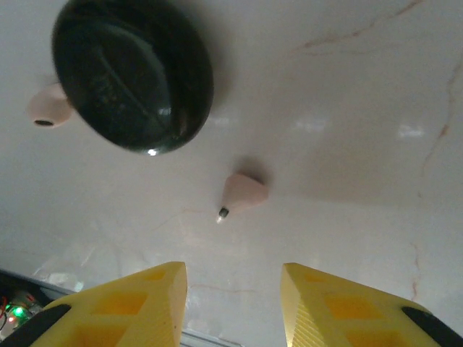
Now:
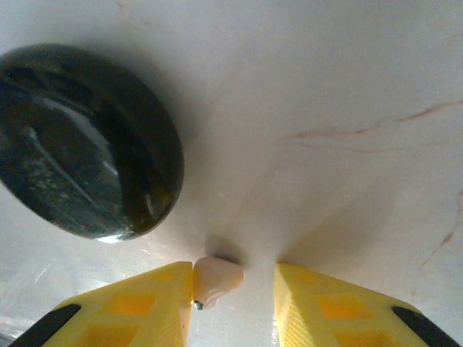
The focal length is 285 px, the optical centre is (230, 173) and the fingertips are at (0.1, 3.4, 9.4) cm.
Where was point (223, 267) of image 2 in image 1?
[248, 184]
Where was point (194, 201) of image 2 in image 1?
[224, 122]
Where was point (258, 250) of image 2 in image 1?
[278, 166]
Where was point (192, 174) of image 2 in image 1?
[221, 96]
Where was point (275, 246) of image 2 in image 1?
[293, 162]
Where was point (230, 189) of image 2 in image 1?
[252, 107]
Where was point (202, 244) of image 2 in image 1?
[231, 162]
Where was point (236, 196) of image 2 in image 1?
[258, 113]
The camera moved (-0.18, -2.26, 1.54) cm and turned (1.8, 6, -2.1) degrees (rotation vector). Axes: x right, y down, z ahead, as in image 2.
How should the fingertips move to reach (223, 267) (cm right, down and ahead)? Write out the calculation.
Same point in image 1: (248, 184)
Lens distortion: small
With the camera's turn undone = (248, 184) rotated by (-1.8, -6, 2.1) degrees = (218, 193)
Shift in y = 193 - 267 = -74 px
Pixels from centre = 193 - 173 = 20 px
Depth = (focal length * move down - pixels from centre * move ahead) / shift = (285 * (-2.26) - 20 * 1.54) / (-74) = (-644.1 - 30.8) / (-74) = -674.9 / (-74) = 9.1 cm
Right of the camera = (x - centre x) * depth / focal length = (223 - 230) * 9.1 / 285 = -0.2 cm
Down from the camera = (y - centre y) * depth / focal length = (267 - 173) * 9.1 / 285 = 3.0 cm
From the fingertips = (right, down, depth) - fingertips = (-0.2, 3.0, 9.1) - (0.1, 3.4, 9.4) = (-0.3, -0.4, -0.3) cm
Between the fingers? yes
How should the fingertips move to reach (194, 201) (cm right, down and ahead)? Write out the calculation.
Same point in image 1: (224, 122)
Lens distortion: small
With the camera's turn undone = (224, 122) rotated by (-1.8, -6, 2.1) degrees = (196, 130)
Shift in y = 130 - 201 = -71 px
Pixels from centre = 130 - 173 = -43 px
Depth = (focal length * move down - pixels from centre * move ahead) / shift = (285 * (-2.26) - (-43) * 1.54) / (-71) = (-644.1 - (-66.22)) / (-71) = -577.88 / (-71) = 8.1 cm
Right of the camera = (x - centre x) * depth / focal length = (194 - 230) * 8.1 / 285 = -1.0 cm
Down from the camera = (y - centre y) * depth / focal length = (201 - 173) * 8.1 / 285 = 0.8 cm
From the fingertips = (right, down, depth) - fingertips = (-1.0, 0.8, 8.1) - (0.1, 3.4, 9.4) = (-1.1, -2.6, -1.3) cm
Between the fingers? no
